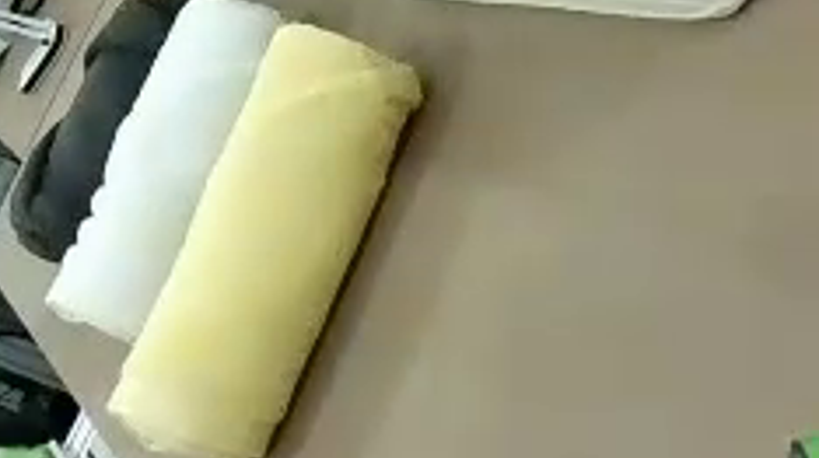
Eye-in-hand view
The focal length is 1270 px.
Lengthwise, the yellow towel located at <295, 183> comes in at around 204mm.
In reality, the yellow towel located at <295, 183> is 74mm wide.
